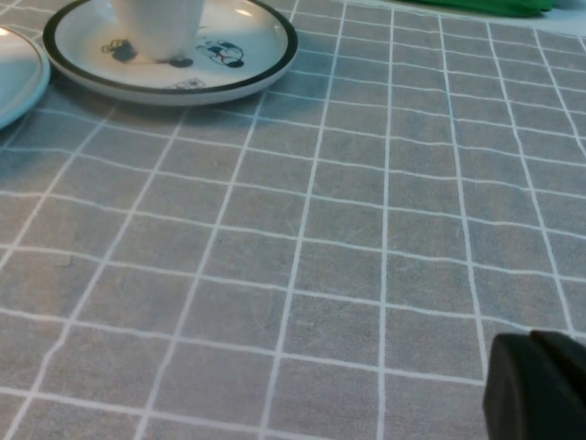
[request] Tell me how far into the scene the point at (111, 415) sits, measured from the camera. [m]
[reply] 0.223m.
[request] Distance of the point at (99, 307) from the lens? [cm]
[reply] 26.2cm.
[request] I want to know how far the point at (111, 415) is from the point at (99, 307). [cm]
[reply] 5.7cm.
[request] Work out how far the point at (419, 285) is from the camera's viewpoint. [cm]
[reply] 28.3cm.
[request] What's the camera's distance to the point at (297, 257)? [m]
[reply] 0.293m.
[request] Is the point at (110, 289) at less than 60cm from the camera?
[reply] Yes.
